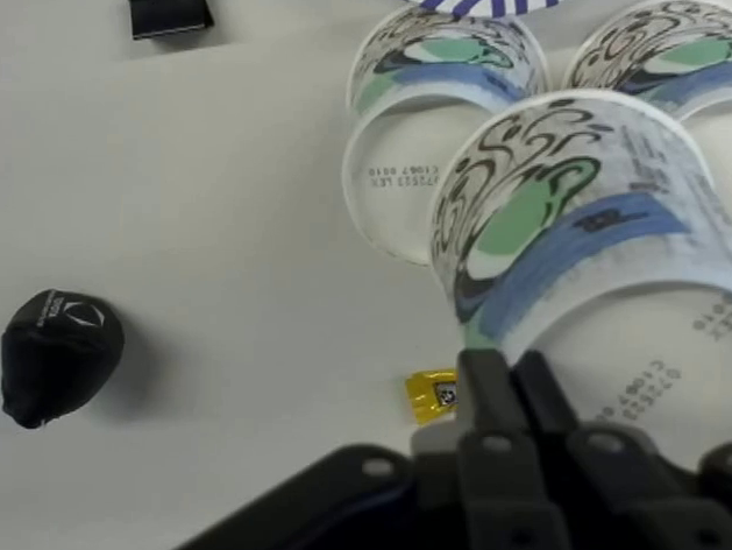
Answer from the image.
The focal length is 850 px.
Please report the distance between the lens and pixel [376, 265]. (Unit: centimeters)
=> I'd estimate 41.1 centimeters.
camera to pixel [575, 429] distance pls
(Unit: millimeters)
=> Around 134 millimeters.
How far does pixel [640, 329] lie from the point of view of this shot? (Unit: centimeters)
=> Looks like 16.0 centimeters.
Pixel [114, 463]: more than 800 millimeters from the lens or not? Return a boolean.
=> False
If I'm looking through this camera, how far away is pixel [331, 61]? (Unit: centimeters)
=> Depth: 37.3 centimeters.
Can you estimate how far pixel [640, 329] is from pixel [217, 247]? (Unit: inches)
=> About 11.3 inches.
